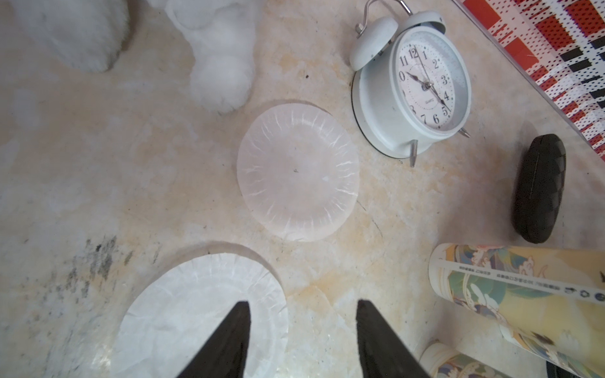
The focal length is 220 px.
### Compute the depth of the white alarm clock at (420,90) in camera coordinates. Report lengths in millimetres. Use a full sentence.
Measured from the camera, the white alarm clock at (420,90) is 214 mm away.

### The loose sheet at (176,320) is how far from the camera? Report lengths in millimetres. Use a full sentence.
The z-distance from the camera to the loose sheet at (176,320) is 159 mm.

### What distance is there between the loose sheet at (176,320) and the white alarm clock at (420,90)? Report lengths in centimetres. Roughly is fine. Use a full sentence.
The direct distance between the loose sheet at (176,320) and the white alarm clock at (420,90) works out to 28 cm.

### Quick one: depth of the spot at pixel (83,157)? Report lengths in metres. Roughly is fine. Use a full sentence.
From the viewpoint of this photo, the spot at pixel (83,157) is 0.15 m away.

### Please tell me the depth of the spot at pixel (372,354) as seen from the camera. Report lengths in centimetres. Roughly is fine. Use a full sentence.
The range from the camera to the spot at pixel (372,354) is 8 cm.

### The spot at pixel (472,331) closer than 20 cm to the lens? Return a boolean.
False

